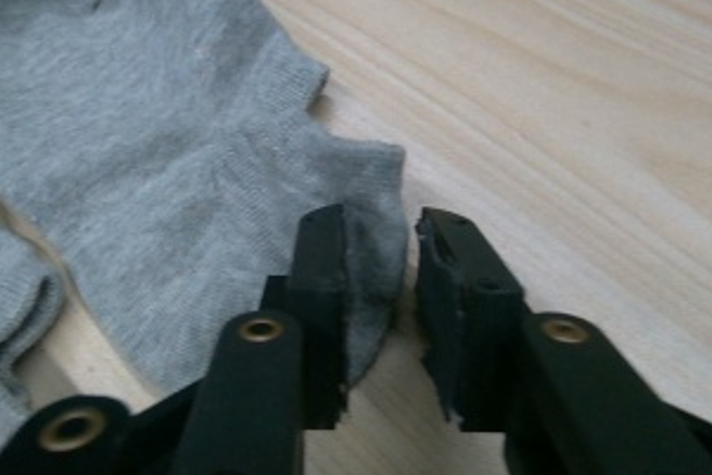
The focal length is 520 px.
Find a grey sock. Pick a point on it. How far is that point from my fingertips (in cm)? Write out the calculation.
Where the fingertips would meet: at (377, 248), depth ≈ 11.2 cm
Grey sock: at (131, 84), depth ≈ 13.2 cm
Ahead = object depth − fingertip depth = 13.2 − 11.2 = 2.0 cm
Right of the fingertips ≈ -6.1 cm
Down from the fingertips ≈ -4.1 cm
Total distance = √(ahead² + right² + down²) = √(2.0² + (-6.1)² + (-4.1)²) = 7.6 cm
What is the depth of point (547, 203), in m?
0.12
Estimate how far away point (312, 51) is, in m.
0.15
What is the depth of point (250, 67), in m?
0.13
